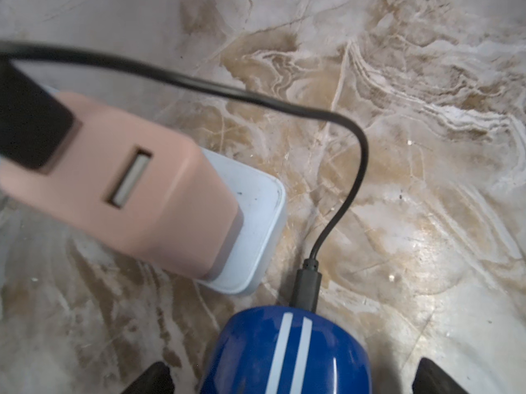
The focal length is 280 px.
As seen in the frame, should the blue electric shaver be carried up or down to reach the pink adapter?

up

The pink adapter: which way does the blue electric shaver have to move to get there, right or left?

left

